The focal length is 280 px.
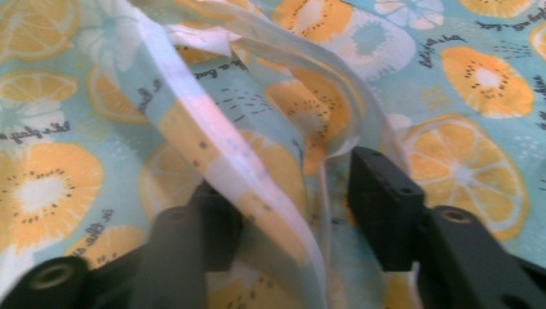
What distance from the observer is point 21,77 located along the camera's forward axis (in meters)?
0.130

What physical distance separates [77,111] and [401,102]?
0.483 ft

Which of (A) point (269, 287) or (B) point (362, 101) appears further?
(B) point (362, 101)

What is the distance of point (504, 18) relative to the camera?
0.158 m

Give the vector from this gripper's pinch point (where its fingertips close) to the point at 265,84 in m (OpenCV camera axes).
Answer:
(-0.012, -0.036, 0.008)

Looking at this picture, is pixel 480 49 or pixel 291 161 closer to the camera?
pixel 291 161

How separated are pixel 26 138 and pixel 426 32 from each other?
0.659ft

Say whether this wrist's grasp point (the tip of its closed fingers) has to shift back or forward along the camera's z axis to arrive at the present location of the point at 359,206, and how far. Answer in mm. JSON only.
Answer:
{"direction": "back", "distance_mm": 29}

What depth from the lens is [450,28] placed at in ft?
0.505

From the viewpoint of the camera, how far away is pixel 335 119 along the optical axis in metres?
0.110

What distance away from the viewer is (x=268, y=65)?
127 millimetres

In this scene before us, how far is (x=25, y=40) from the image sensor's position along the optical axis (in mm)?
136

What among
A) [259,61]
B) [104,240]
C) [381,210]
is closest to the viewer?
[381,210]

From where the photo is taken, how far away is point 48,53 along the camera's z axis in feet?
0.444

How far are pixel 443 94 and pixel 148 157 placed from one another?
0.446 ft

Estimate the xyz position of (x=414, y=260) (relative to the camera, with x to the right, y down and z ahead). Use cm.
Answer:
(3.6, 2.7, 7.1)

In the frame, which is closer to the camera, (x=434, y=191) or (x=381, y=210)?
(x=381, y=210)

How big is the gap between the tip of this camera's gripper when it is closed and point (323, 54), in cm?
5.3

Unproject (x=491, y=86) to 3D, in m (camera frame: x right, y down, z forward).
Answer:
(0.106, -0.033, 0.135)

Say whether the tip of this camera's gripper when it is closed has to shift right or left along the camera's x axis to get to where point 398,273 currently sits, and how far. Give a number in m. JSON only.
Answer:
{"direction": "right", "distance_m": 0.027}

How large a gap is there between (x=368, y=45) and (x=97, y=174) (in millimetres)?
143

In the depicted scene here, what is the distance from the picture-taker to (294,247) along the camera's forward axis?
7.2cm

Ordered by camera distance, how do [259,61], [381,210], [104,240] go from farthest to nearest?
[259,61], [104,240], [381,210]

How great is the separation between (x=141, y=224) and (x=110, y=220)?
0.012 meters

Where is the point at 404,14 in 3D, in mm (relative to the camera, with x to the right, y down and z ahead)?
(76, -81, 161)

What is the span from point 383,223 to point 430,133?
7.0 centimetres

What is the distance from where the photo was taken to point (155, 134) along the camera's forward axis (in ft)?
0.385
